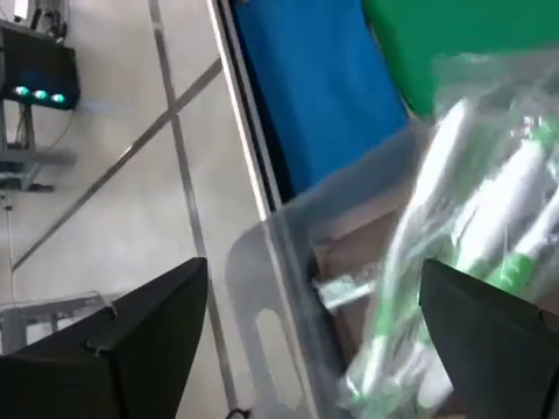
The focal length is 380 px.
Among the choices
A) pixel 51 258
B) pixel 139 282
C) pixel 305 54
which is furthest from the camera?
pixel 51 258

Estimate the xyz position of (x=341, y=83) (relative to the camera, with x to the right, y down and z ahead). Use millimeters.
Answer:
(43, -88, 261)

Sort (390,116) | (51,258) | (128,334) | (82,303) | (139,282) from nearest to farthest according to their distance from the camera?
(128,334) < (390,116) < (139,282) < (82,303) < (51,258)

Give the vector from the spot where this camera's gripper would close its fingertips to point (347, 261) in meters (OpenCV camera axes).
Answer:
(0.033, 0.015, 0.146)

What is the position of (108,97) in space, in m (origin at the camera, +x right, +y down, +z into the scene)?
(-1.196, -0.789, 2.669)

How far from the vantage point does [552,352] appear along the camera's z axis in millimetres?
59

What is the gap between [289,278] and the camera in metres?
0.256

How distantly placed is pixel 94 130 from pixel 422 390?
3088mm

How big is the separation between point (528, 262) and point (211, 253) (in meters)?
1.734

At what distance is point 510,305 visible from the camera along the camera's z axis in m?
0.074

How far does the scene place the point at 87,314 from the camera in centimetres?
265.6

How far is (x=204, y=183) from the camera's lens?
1853 mm

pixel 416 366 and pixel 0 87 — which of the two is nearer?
pixel 416 366

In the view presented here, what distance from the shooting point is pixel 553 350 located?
59mm

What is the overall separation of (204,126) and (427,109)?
1732 millimetres

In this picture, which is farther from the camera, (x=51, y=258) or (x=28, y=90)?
(x=51, y=258)

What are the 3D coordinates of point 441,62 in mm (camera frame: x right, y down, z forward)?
(94, -85, 215)

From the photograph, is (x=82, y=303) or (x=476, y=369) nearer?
(x=476, y=369)

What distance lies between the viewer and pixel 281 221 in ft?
0.655

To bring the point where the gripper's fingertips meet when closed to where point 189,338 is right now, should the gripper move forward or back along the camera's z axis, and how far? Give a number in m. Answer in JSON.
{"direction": "back", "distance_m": 0.021}

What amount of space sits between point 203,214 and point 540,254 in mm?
1788

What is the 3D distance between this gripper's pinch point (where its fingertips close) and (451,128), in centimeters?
7.7

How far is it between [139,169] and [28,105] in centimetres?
143.3

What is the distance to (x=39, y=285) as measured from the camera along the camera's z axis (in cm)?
376.2

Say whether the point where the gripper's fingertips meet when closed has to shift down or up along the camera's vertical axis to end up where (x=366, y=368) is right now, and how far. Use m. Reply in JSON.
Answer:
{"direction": "down", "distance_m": 0.074}

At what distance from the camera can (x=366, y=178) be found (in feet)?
0.550

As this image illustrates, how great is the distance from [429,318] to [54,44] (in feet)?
12.205
